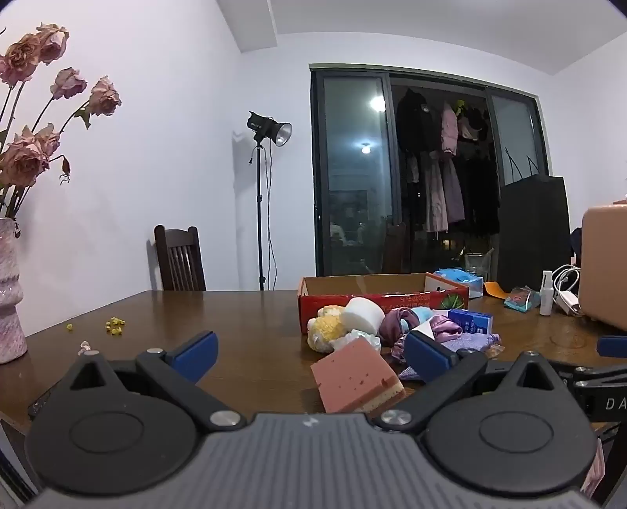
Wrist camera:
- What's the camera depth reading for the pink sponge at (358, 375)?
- 25.9 cm
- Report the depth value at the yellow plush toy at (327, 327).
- 41.6 cm
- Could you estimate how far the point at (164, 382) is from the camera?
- 7.3 cm
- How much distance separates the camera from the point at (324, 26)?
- 193.5 cm
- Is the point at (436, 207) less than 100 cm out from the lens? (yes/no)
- no
